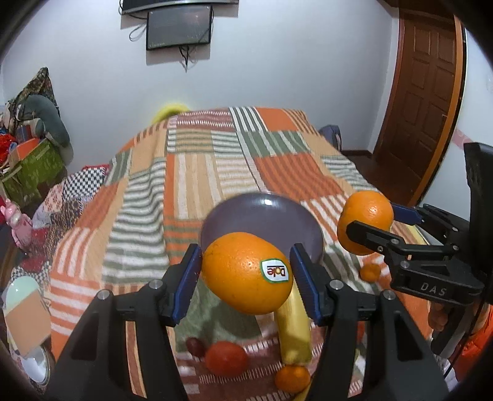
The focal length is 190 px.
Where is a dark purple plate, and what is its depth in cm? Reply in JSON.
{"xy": [276, 219], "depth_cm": 32.3}
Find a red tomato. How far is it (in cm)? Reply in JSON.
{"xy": [226, 359], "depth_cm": 13.6}
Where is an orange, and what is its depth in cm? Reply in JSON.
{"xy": [245, 270], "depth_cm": 9.6}
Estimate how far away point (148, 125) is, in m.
1.104
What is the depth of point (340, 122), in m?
1.576
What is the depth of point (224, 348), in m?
0.147
